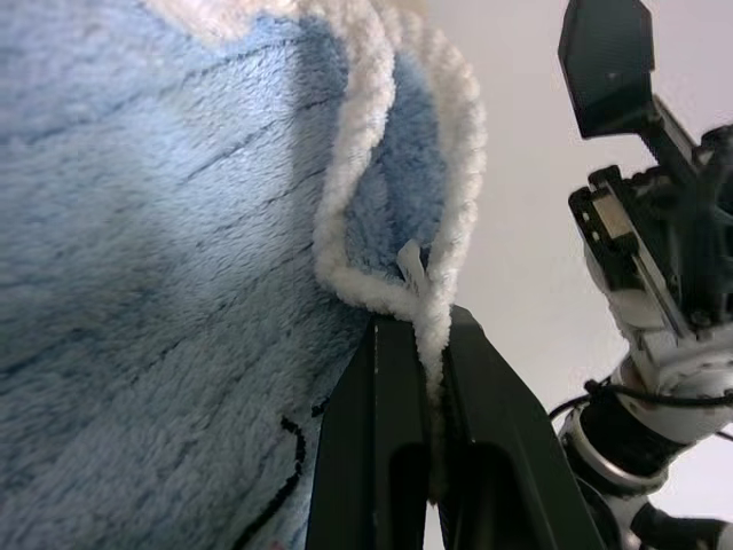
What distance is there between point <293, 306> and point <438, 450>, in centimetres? 4.0 centimetres
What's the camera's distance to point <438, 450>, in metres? 0.067 metres
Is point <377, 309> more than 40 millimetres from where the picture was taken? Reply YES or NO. YES
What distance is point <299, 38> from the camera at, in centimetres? 9.2 centimetres
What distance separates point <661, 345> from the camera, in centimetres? 17.2 centimetres
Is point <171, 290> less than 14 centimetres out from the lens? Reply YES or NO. YES
